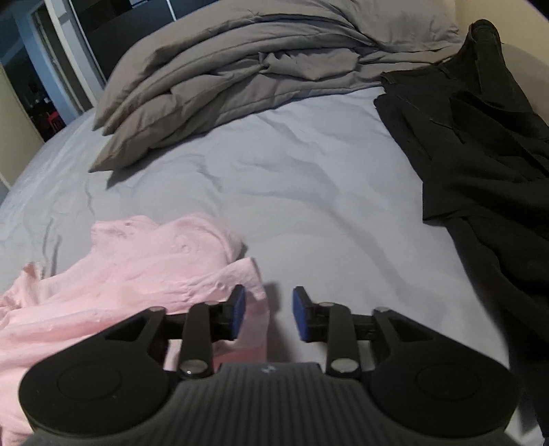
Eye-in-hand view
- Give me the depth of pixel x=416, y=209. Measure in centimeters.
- That's 21.8cm.
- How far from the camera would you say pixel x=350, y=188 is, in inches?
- It's about 10.0in away.
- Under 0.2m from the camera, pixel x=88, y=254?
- No
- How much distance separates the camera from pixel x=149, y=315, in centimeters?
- Somewhere near 8.4cm.
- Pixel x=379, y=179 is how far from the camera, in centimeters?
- Somewhere near 25.5cm.
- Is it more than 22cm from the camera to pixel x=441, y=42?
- Yes
